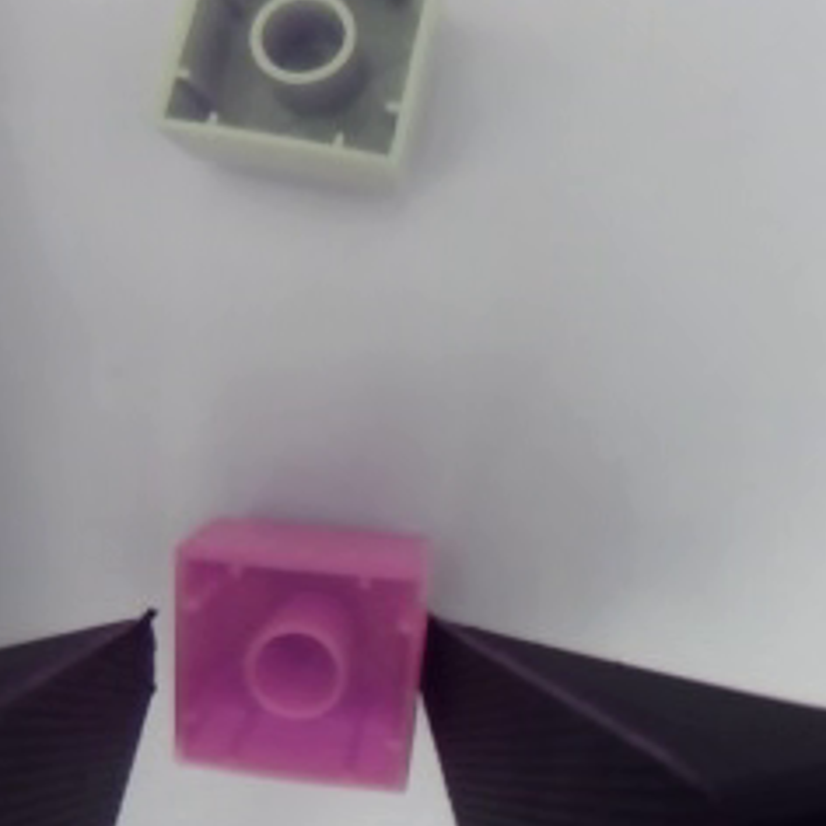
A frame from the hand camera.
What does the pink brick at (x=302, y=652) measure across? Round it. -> 4 centimetres
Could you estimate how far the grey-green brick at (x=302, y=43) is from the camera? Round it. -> 10 centimetres
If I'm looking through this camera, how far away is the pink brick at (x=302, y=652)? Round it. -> 11 centimetres
